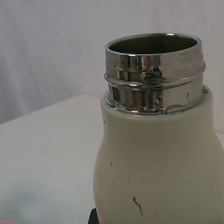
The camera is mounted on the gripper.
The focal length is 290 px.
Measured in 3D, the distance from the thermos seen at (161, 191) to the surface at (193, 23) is 43 centimetres.
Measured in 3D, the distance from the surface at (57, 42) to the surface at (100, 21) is 18 centimetres.
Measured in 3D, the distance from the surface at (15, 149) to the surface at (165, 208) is 51 centimetres.
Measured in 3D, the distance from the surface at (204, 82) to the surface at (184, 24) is 11 centimetres.
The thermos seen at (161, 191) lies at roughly 12 centimetres from the camera.
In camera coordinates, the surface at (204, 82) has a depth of 51 centimetres.
